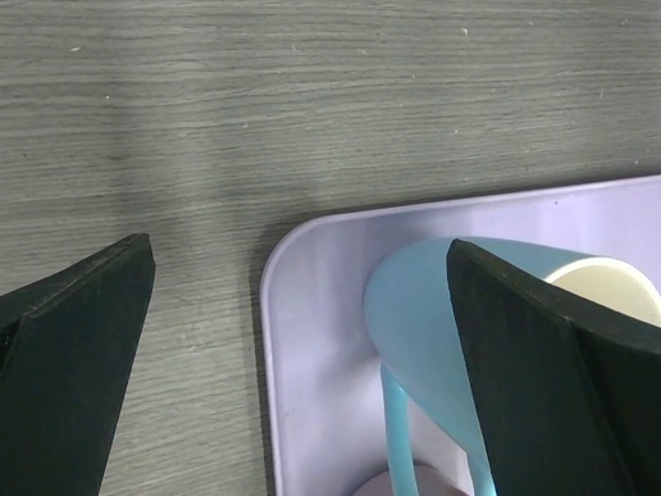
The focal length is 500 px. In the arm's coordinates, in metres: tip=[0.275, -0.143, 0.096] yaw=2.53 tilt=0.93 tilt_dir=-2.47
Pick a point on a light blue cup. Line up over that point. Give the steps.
Light blue cup: at (406, 303)
Going straight down, the gripper lands at: (236, 227)
Gap right in the image ~ 0.060 m
Gap up in the image ~ -0.029 m
Image right, in the arm's axes = (cos(yaw), sin(yaw)) = (cos(2.53), sin(2.53)) = (-0.819, 0.574)
Image up, in the arm's axes = (-sin(yaw), cos(yaw)) = (-0.574, -0.819)
Move = gap right * image right + gap up * image up = 0.060 * (-0.819, 0.574) + (-0.029) * (-0.574, -0.819) = (-0.032, 0.058) m
New position = tip + move = (0.275, -0.143) + (-0.032, 0.058) = (0.243, -0.085) m
Length of the move = sqrt((-0.032)**2 + 0.058**2) = 0.066 m
Lined up before moving (within 0.02 m)? 0.066 >= 0.02, so no
